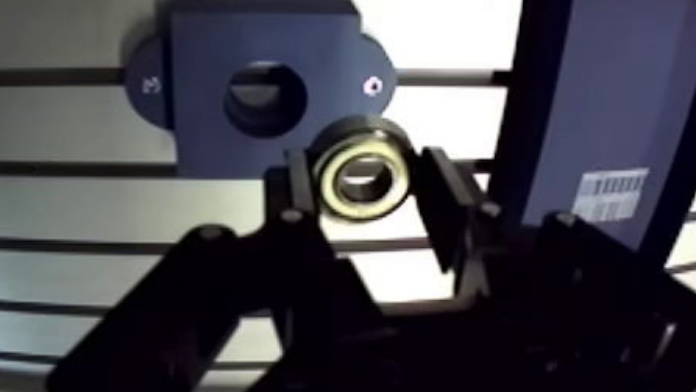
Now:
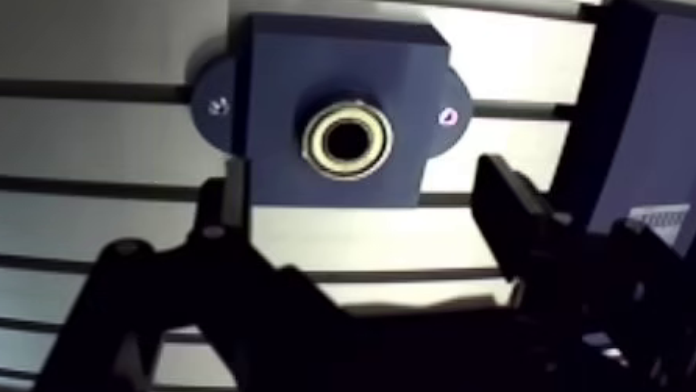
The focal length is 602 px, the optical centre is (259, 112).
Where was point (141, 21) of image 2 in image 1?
[78, 10]
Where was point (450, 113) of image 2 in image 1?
[375, 82]
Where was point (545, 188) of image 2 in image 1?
[490, 154]
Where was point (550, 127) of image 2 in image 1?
[486, 93]
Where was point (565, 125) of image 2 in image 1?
[503, 91]
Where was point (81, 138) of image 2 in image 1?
[35, 121]
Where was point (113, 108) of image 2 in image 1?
[60, 92]
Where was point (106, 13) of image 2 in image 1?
[48, 5]
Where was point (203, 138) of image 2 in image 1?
[140, 115]
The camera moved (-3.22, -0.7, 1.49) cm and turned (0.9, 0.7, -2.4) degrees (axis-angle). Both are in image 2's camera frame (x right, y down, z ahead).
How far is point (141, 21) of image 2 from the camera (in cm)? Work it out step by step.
Match in image 1: (78, 10)
Lens distortion: too large to triangulate
Depth by eye ≈ 23.3 cm
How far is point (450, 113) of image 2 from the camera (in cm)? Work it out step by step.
Match in image 1: (375, 82)
Lens distortion: small
Corrected for the turn = (375, 82) rotated by (-0.9, -0.7, 2.4) degrees = (368, 96)
Parallax in x = 368 − 450 = -82 px
Pixels from centre = 368 − 259 = 109 px
Depth = (focal length × move right − pixels from centre × move ahead) / parallax = (602 × (-3.22) − 109 × 1.49) / (-82) = (-1938.44 − 162.41) / (-82) = -2100.85 / (-82) = 25.6 cm
